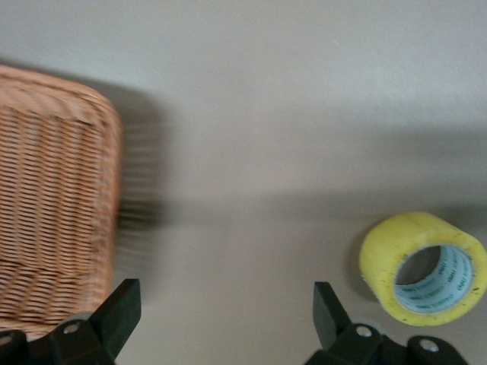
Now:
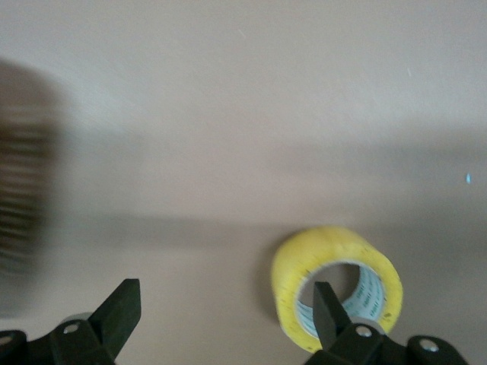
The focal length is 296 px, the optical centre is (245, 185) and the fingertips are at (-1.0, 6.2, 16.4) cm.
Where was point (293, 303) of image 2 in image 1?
[391, 282]
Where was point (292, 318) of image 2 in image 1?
[390, 295]
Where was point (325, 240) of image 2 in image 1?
[417, 226]
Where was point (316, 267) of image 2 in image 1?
[413, 250]
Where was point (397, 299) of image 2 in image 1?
[485, 274]
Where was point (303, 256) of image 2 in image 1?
[400, 242]
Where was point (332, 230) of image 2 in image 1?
[419, 216]
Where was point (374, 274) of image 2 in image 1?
[463, 254]
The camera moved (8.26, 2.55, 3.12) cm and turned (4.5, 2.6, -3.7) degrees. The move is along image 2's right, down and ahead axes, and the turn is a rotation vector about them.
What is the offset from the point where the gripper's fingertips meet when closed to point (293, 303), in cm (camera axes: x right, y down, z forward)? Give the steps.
In image 1: (391, 282)
Lens distortion: small
Without the rotation = (391, 282) rotated by (-4.5, -2.6, 3.7) degrees = (371, 315)
Disparity in x = 371 - 293 = 78 px
Pixels from centre = 371 - 245 = 126 px
Depth = (focal length · move right - pixels from centre · move ahead) / disparity = (296 · 8.26 - 126 · 3.12) / 78 = (2444.96 - 393.12) / 78 = 2051.84 / 78 = 26.3 cm
Right of the camera = (x - centre x) · depth / focal length = (293 - 245) · 26.3 / 296 = 4.3 cm
Down from the camera = (y - centre y) · depth / focal length = (303 - 185) · 26.3 / 296 = 10.5 cm
Offset = (right, down, depth) - fingertips = (4.3, 10.5, 26.3) - (-1.0, 6.2, 16.4) = (5.3, 4.3, 9.9) cm
Would the fingertips close on that exact spot? no
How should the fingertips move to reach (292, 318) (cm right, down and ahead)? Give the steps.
In image 1: (390, 295)
Lens distortion: small
Without the rotation = (390, 295) rotated by (-4.5, -2.6, 3.7) degrees = (370, 329)
Disparity in x = 370 - 292 = 78 px
Pixels from centre = 370 - 245 = 125 px
Depth = (focal length · move right - pixels from centre · move ahead) / disparity = (296 · 8.26 - 125 · 3.12) / 78 = (2444.96 - 390) / 78 = 2054.96 / 78 = 26.3 cm
Right of the camera = (x - centre x) · depth / focal length = (292 - 245) · 26.3 / 296 = 4.2 cm
Down from the camera = (y - centre y) · depth / focal length = (318 - 185) · 26.3 / 296 = 11.8 cm
Offset = (right, down, depth) - fingertips = (4.2, 11.8, 26.3) - (-1.0, 6.2, 16.4) = (5.2, 5.6, 9.9) cm
Would the fingertips close on that exact spot? no
